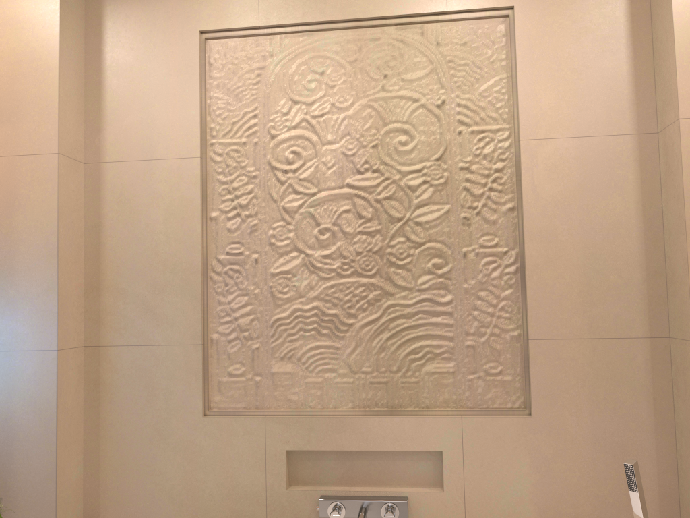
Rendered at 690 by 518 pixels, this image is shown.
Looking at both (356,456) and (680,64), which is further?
(356,456)

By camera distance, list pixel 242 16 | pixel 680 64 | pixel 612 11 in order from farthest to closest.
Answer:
1. pixel 242 16
2. pixel 612 11
3. pixel 680 64

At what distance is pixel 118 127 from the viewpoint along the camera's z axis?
2.10 metres

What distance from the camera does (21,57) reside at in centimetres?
199

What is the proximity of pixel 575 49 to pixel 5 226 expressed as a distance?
194 centimetres

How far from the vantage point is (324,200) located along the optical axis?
2020mm

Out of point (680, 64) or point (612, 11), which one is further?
point (612, 11)

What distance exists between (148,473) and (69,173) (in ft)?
3.42

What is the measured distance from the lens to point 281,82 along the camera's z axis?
6.78 ft

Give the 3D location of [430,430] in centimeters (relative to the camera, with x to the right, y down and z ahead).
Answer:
(27, 55, 191)

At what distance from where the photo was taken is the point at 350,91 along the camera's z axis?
203cm

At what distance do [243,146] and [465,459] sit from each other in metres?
1.27

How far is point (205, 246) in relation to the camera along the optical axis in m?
2.05

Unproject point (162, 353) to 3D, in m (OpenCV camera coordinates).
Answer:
(-0.62, 0.32, 2.03)

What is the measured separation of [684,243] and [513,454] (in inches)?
31.9

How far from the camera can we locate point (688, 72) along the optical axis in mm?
1736

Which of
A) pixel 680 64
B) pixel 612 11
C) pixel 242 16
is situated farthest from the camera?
pixel 242 16

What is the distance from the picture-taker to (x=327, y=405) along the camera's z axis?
1978 millimetres

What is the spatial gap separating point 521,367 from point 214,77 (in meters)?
1.43

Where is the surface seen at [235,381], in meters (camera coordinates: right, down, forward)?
(-0.37, 0.41, 2.02)

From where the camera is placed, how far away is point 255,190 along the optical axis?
2054 mm

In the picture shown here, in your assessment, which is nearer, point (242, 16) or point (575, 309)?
point (575, 309)

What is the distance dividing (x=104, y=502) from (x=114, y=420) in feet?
0.90
